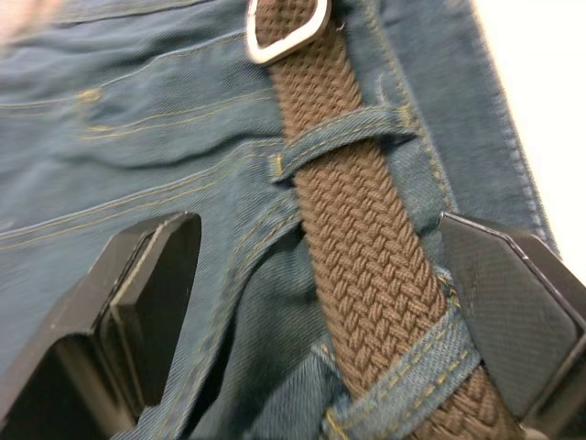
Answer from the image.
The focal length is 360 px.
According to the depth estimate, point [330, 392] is 100 millimeters from the camera.
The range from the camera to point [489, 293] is 76 millimeters.
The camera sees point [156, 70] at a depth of 203 millimeters.
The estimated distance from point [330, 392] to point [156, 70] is 189 millimeters.
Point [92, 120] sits 204 millimeters from the camera.
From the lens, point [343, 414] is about 93 millimeters away.
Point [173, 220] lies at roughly 83 millimeters from the camera.
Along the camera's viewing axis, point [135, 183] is 178 millimeters out.
